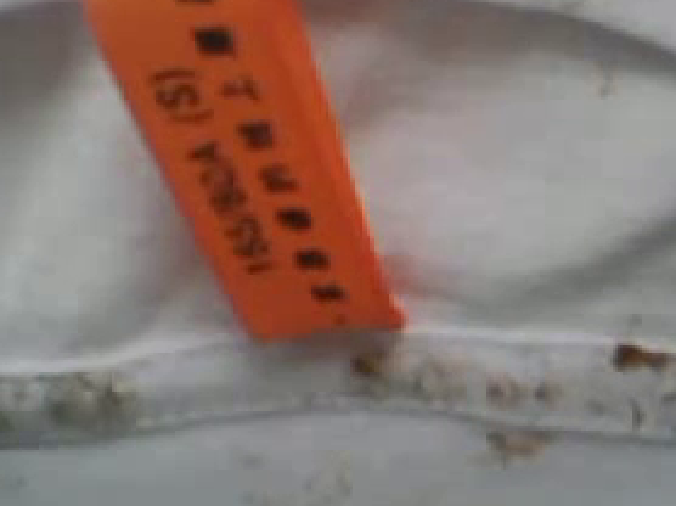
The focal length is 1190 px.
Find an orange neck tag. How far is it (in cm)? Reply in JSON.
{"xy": [239, 113], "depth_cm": 9.7}
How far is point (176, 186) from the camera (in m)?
0.10
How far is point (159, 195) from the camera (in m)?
0.12
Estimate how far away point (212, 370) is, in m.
0.12
